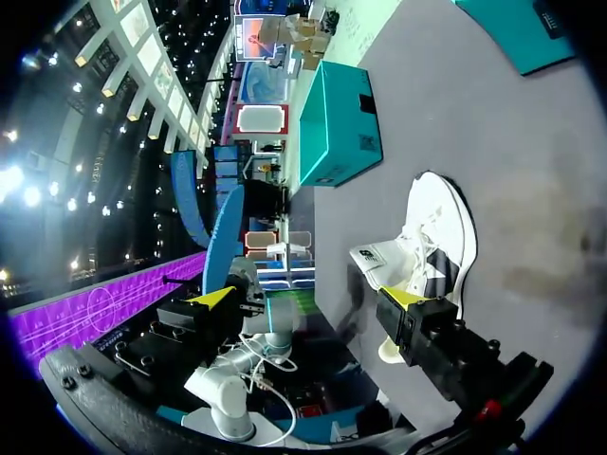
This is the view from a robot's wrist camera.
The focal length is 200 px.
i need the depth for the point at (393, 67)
Approximately 34.4 centimeters.

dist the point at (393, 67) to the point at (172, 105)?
Approximately 816.5 centimeters.

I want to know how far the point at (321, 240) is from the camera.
Approximately 99.9 centimeters.

